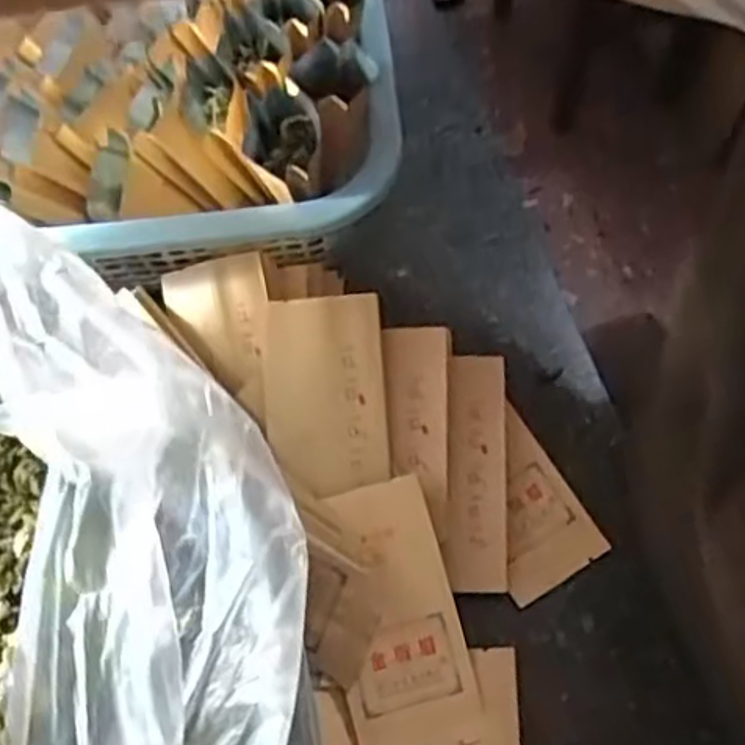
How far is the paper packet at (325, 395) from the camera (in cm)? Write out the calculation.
Opposite edges: (315, 297), (330, 496)
Real size ≈ 8.6 cm
Apparent size = sqrt((330 - 315)^2 + (496 - 297)^2) = 200 px
Focal length ≈ 870 px
Distance = focal length * real size / apparent size = 870 * 8.6 / 200 = 37.4 cm
